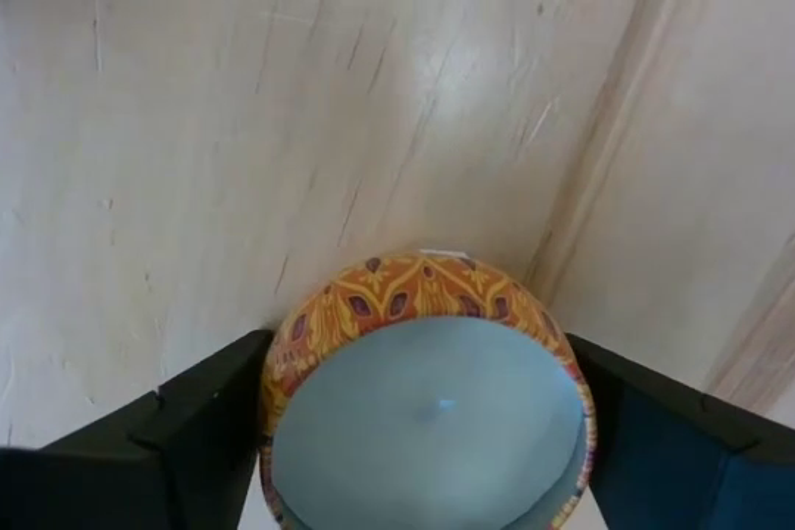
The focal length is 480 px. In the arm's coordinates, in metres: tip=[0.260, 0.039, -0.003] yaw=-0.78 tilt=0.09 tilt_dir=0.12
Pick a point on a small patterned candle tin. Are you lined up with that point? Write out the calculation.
Small patterned candle tin: at (427, 389)
Spot straight below the gripper: (413, 352)
Error right in the picture ≈ -0.001 m
Error up in the picture ≈ 0.006 m (as if seen from straight overhead; perspective puts the point's pixel below the landing spot)
Picture right, in the arm's axes = (cos(yaw), sin(yaw)) = (cos(-0.78), sin(-0.78)) = (0.711, -0.703)
Picture up, in the arm's axes = (-sin(yaw), cos(yaw)) = (0.703, 0.711)
Move = error right × picture right + error up × picture up = -0.001 × (0.711, -0.703) + 0.006 × (0.703, 0.711) = (0.004, 0.005) m
New position = tip + move = (0.260, 0.039) + (0.004, 0.005) = (0.264, 0.044) m
Length of the move = √(0.004² + 0.005²) = 0.006 m
Lined up (within 0.02 m)? 0.006 < 0.02, so yes
